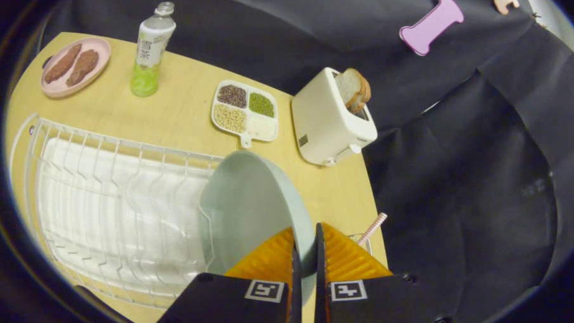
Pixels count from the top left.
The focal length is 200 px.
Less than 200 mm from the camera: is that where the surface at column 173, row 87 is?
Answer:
No
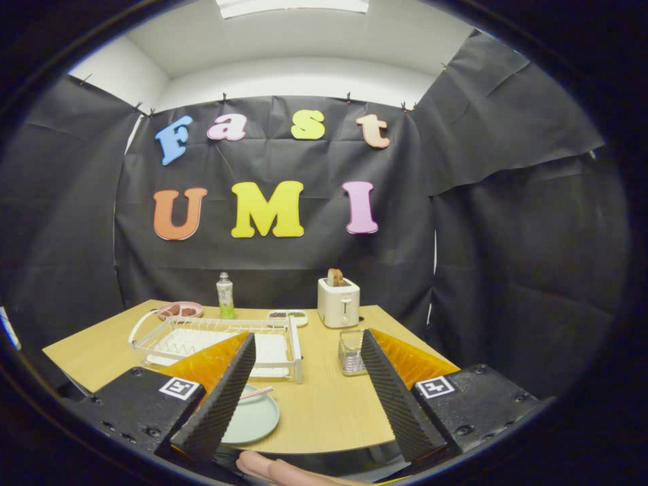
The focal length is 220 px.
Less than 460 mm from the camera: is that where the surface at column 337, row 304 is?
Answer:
No
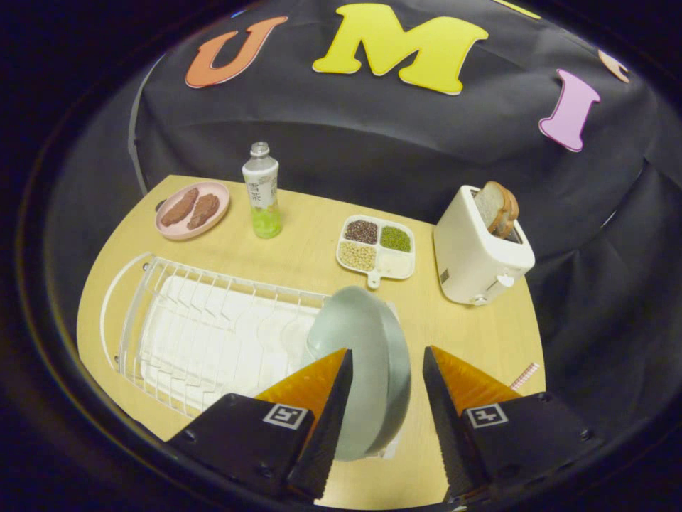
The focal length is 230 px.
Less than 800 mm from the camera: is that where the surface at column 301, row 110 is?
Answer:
Yes
